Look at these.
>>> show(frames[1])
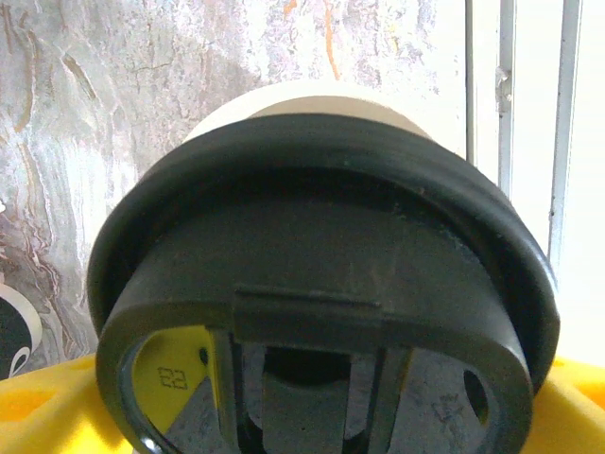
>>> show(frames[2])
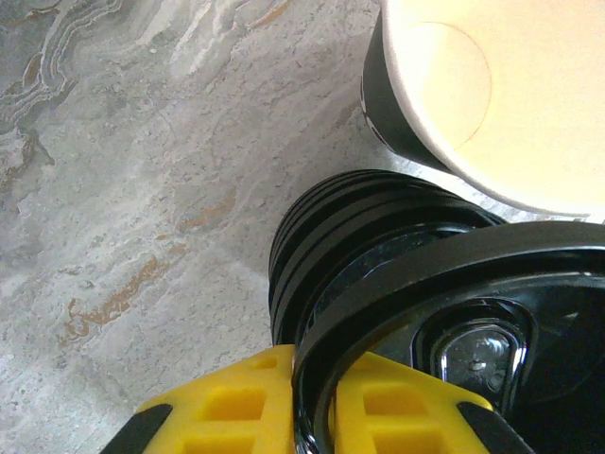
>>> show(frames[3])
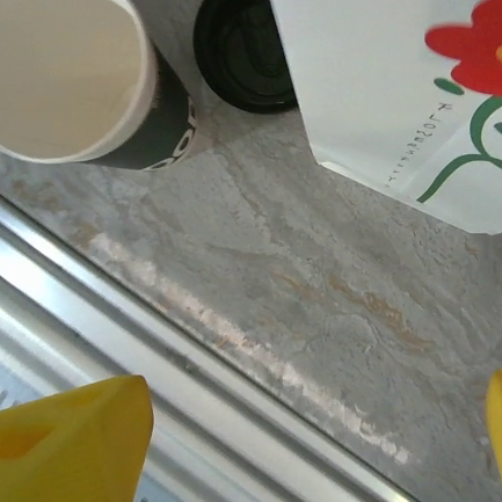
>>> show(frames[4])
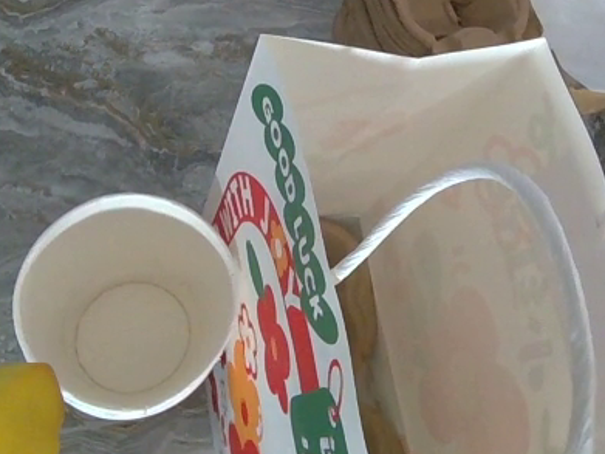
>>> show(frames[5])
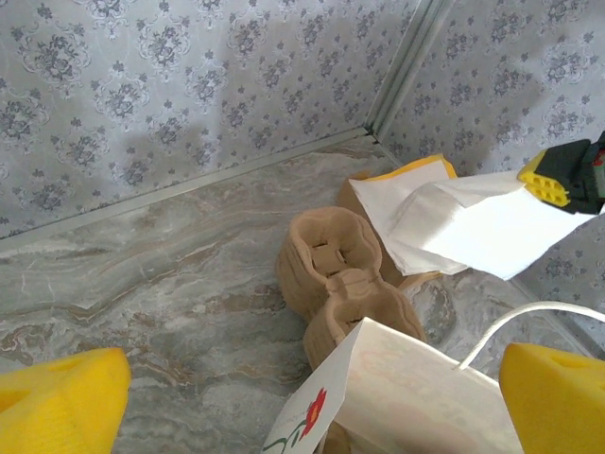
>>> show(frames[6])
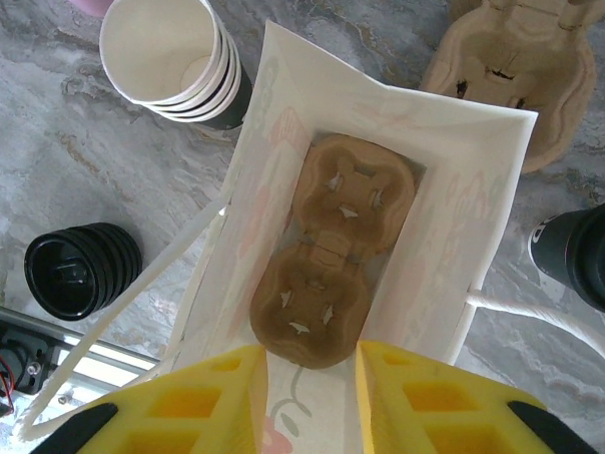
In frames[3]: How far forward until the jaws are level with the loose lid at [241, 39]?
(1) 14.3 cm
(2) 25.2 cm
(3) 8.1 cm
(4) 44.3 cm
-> 2
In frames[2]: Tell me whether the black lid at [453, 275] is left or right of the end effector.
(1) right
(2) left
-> 1
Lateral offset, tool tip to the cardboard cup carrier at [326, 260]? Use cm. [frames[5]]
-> Right by 2.0 cm
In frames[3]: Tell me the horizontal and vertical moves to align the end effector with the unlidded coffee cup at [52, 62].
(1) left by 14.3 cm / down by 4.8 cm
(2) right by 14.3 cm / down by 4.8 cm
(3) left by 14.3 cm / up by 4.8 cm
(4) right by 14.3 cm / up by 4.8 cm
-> 3
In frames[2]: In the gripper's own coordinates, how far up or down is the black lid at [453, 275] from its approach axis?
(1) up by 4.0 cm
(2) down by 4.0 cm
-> 1
